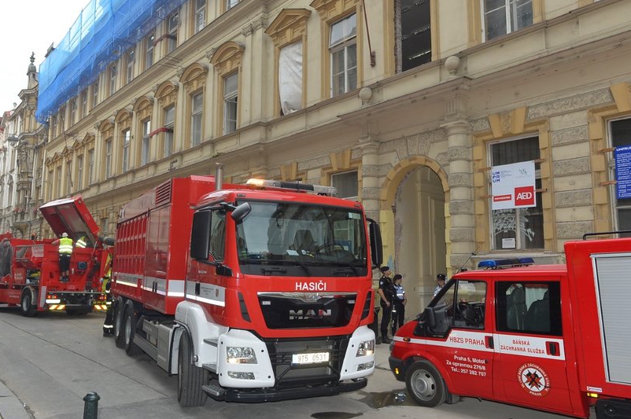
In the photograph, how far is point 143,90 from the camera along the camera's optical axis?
85.4ft

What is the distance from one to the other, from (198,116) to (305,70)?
23.9 feet

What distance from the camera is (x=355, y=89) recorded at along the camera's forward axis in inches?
570

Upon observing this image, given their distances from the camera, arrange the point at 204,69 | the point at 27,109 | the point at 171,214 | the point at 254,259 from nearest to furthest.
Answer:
1. the point at 254,259
2. the point at 171,214
3. the point at 204,69
4. the point at 27,109

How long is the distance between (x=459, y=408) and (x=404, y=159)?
23.7ft

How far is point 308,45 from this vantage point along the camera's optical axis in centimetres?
1627

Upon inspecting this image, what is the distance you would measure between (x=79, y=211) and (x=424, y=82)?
456 inches

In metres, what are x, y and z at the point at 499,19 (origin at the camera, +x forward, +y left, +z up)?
(11.70, -4.05, 4.21)

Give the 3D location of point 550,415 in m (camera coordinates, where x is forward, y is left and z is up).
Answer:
(6.85, -2.99, -2.63)

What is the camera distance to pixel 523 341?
5.93 meters

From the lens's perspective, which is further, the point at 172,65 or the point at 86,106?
the point at 86,106

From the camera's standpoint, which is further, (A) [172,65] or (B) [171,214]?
(A) [172,65]

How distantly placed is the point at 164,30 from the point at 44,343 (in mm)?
17559

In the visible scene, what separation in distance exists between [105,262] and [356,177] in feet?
28.4

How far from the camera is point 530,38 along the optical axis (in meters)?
10.8

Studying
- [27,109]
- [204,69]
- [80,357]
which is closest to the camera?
[80,357]

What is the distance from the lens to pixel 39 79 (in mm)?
38467

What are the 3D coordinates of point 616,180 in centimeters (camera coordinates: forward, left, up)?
(949, -530, 52)

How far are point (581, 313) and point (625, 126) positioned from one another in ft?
18.9

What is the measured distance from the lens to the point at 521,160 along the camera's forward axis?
436 inches

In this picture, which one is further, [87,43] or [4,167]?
[4,167]

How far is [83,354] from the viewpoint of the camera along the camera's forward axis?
1027cm

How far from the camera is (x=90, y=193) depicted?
30873 millimetres
